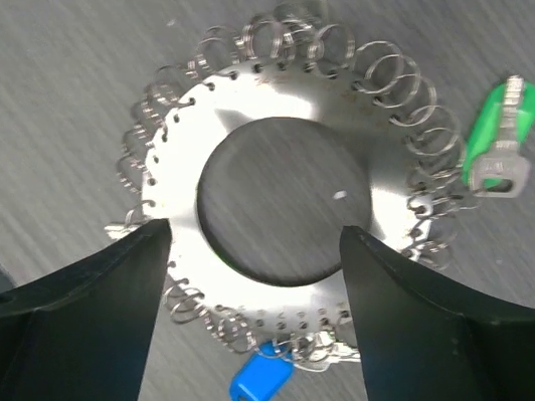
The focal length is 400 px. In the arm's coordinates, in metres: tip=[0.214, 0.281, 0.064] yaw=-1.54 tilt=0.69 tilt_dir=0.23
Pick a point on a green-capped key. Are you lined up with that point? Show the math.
Green-capped key: pixel (487, 126)
Where the gripper would land if it went straight down: (270, 202)
Error right in the image ≈ 0.094 m
Error up in the image ≈ 0.040 m
Image right, in the arm's axes = (cos(yaw), sin(yaw)) = (cos(-1.54), sin(-1.54)) = (0.031, -1.000)
Image up, in the arm's axes = (-sin(yaw), cos(yaw)) = (1.000, 0.031)
Move = error right × image right + error up × image up = 0.094 × (0.031, -1.000) + 0.040 × (1.000, 0.031) = (0.043, -0.093) m
Goal = tip + move = (0.214, 0.281) + (0.043, -0.093) = (0.257, 0.188) m
Distance to move = √(0.043² + (-0.093)²) = 0.102 m
Lined up (within 0.02 m)? 0.102 ≥ 0.02, so no
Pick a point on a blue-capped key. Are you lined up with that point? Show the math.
Blue-capped key: pixel (263, 376)
Where the gripper would land if it went straight down: (270, 202)
Error right in the image ≈ -0.002 m
Error up in the image ≈ -0.098 m
Image right, in the arm's axes = (cos(yaw), sin(yaw)) = (cos(-1.54), sin(-1.54)) = (0.031, -1.000)
Image up, in the arm's axes = (-sin(yaw), cos(yaw)) = (1.000, 0.031)
Move = error right × image right + error up × image up = -0.002 × (0.031, -1.000) + (-0.098) × (1.000, 0.031) = (-0.098, -0.001) m
Goal = tip + move = (0.214, 0.281) + (-0.098, -0.001) = (0.116, 0.280) m
Distance to move = √((-0.098)² + (-0.001)²) = 0.098 m
Lined up (within 0.02 m)? 0.098 ≥ 0.02, so no
